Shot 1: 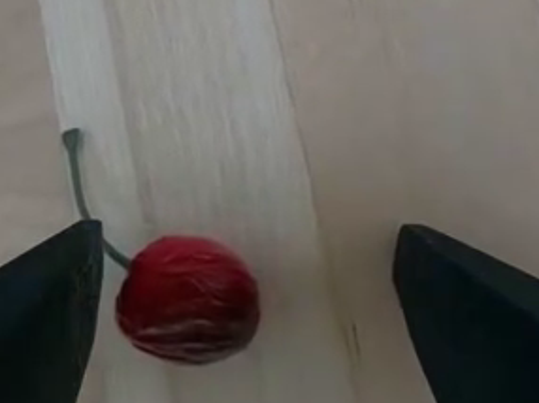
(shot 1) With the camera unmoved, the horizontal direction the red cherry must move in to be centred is right.
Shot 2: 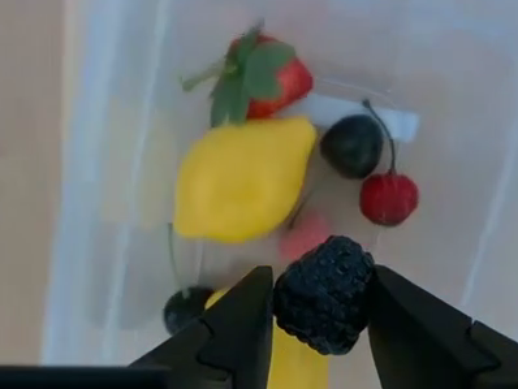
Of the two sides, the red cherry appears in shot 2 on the right.
